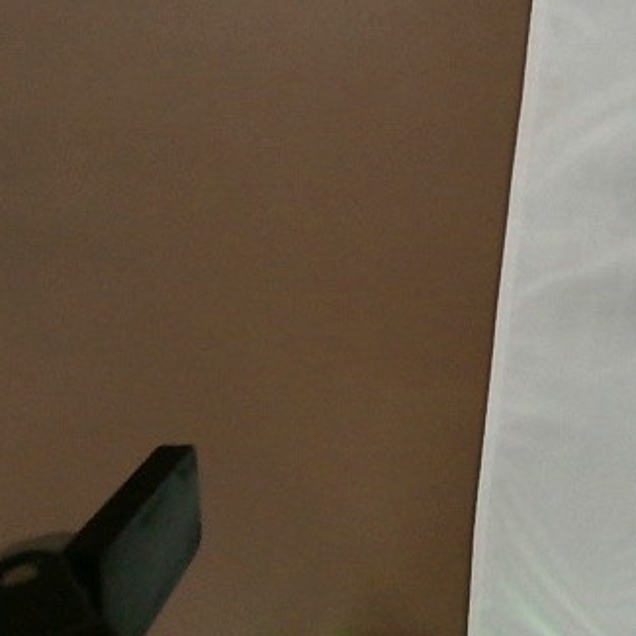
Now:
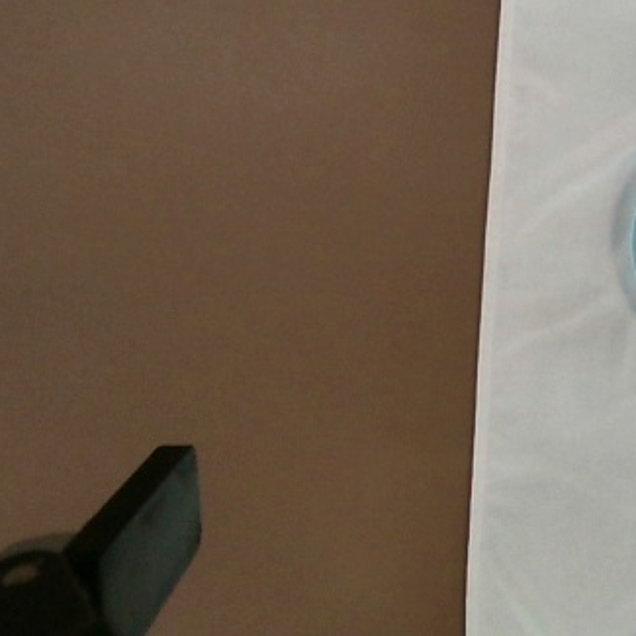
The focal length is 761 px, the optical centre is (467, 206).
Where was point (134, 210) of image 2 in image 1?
[150, 131]
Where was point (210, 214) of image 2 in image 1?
[229, 138]
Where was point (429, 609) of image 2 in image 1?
[437, 544]
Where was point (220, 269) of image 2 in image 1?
[237, 195]
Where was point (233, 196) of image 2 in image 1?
[254, 121]
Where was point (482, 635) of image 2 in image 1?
[488, 571]
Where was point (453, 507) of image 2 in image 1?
[465, 446]
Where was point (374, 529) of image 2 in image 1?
[385, 463]
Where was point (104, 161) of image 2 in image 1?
[121, 78]
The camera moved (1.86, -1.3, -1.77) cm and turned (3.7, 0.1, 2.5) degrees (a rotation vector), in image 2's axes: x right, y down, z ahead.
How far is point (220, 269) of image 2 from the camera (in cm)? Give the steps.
Match in image 1: (237, 195)
Lens distortion: small
Corrected for the turn = (237, 195) rotated by (-3.7, -0.1, -2.5) degrees = (236, 254)
Parallax in x = 236 - 220 = 16 px
Pixels from centre = 236 - 467 = -231 px
Depth = (focal length · move right - pixels from centre · move ahead) / parallax = (761 · 1.86 - (-231) · (-1.77)) / 16 = (1415.46 - 408.87) / 16 = 1006.59 / 16 = 62.9 cm
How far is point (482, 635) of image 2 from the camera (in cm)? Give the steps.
Match in image 1: (488, 571)
Lens distortion: small
Corrected for the turn = (488, 571) rotated by (-3.7, -0.1, -2.5) degrees = (505, 632)
Parallax in x = 505 - 482 = 23 px
Pixels from centre = 505 - 467 = 38 px
Depth = (focal length · move right - pixels from centre · move ahead) / parallax = (761 · 1.86 - 38 · (-1.77)) / 23 = (1415.46 - (-67.26)) / 23 = 1482.72 / 23 = 64.5 cm
